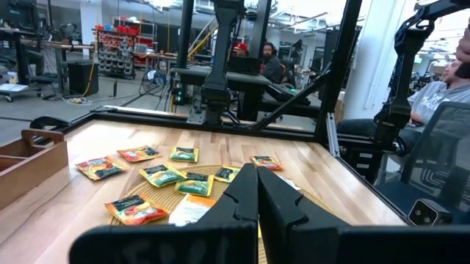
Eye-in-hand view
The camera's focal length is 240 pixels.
Operator: I need to center on the wooden tray at [31, 161]. Shift left or right? Tell me briefly.
Robot: Left!
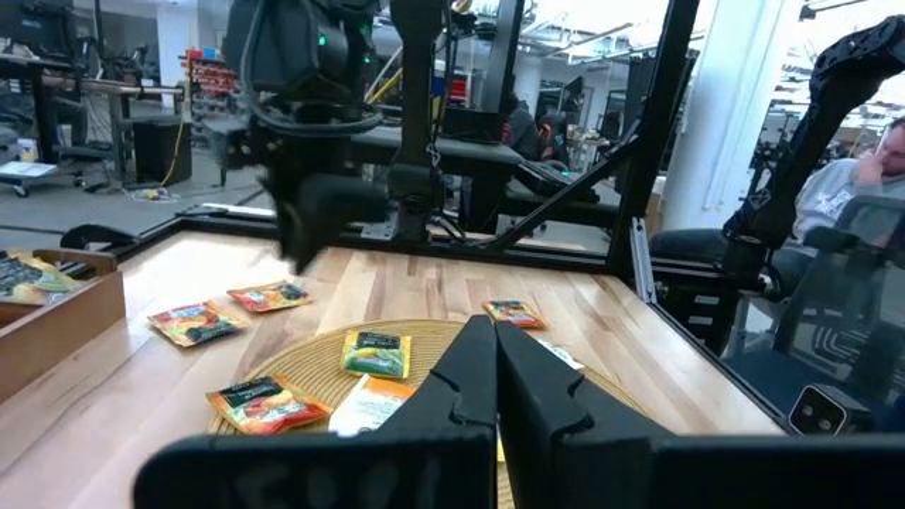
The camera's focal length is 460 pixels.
Operator: I need to center on the wooden tray at [45, 331]. Shift left or right? Tell me briefly.
Robot: Left!
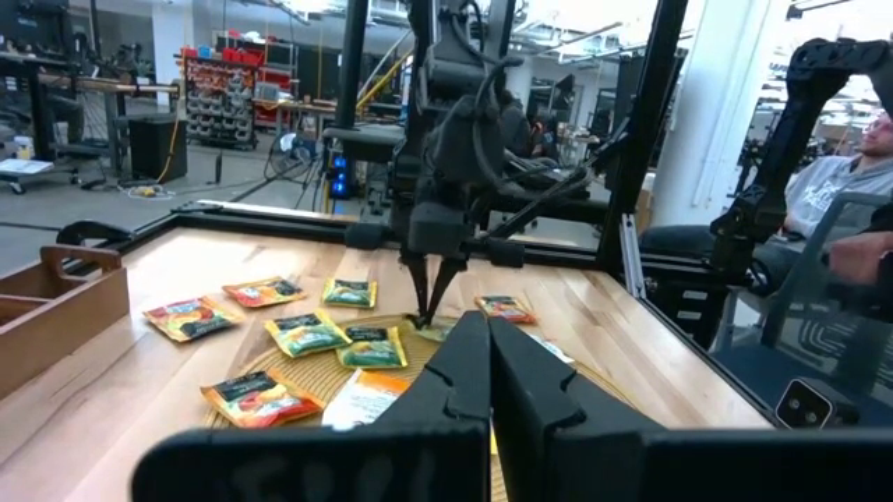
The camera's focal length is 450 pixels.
Operator: I need to center on the wooden tray at [60, 307]. Shift left or right? Tell me briefly.
Robot: Left!
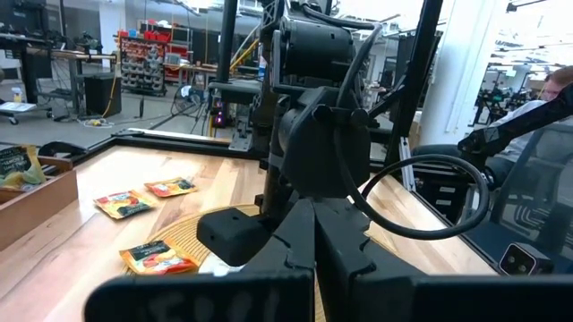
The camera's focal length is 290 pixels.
Operator: I need to center on the wooden tray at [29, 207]. Shift left or right? Tell me briefly.
Robot: Left!
